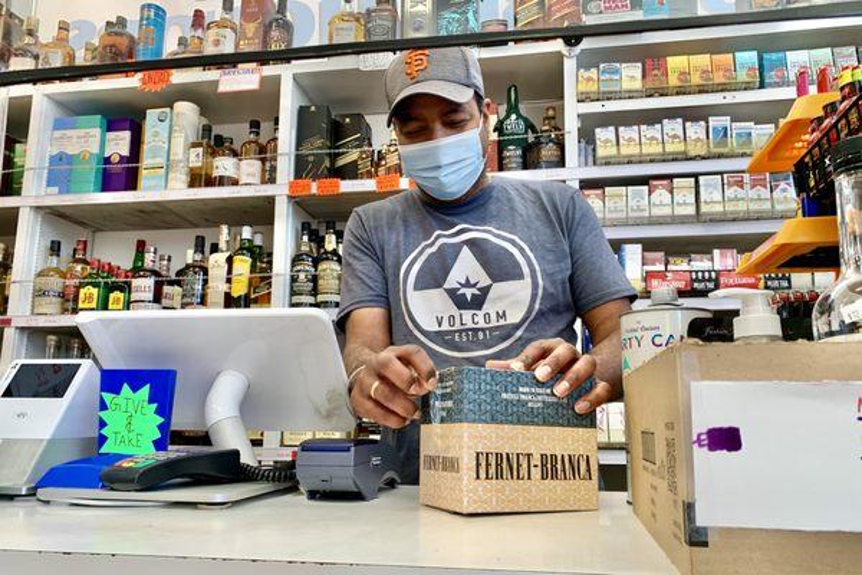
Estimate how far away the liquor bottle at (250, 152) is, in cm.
263.7
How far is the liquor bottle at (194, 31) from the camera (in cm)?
258.8
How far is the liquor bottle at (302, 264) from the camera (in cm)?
248.8
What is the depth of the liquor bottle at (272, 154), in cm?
272.3
